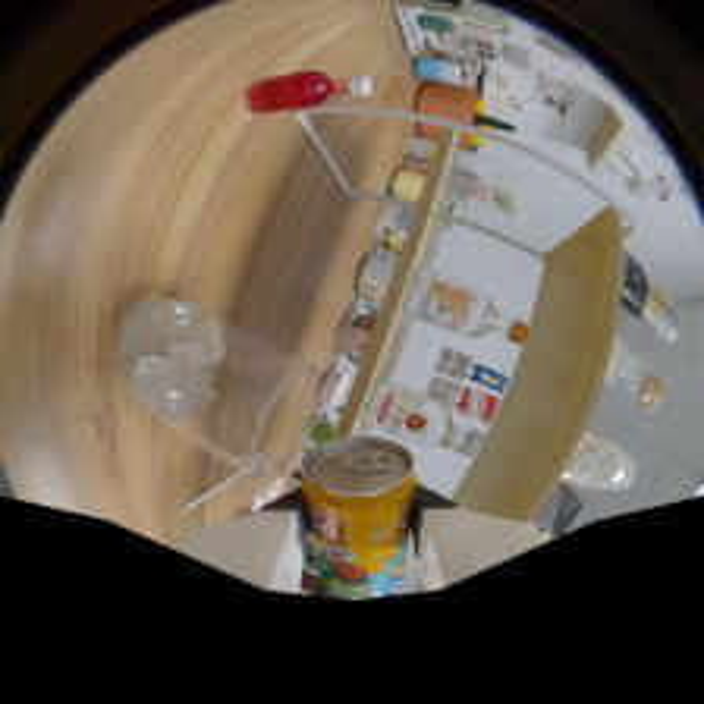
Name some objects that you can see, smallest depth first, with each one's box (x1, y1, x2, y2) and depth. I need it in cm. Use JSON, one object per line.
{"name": "clear glass with ice", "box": [116, 299, 317, 478], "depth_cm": 10.5}
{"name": "clear liquor bottle", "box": [405, 270, 528, 346], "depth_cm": 17.8}
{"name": "white bottle", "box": [365, 383, 453, 446], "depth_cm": 19.3}
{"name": "wooden shelf", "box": [453, 207, 622, 522], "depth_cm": 20.2}
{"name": "yellow jar", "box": [390, 170, 424, 201], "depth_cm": 53.9}

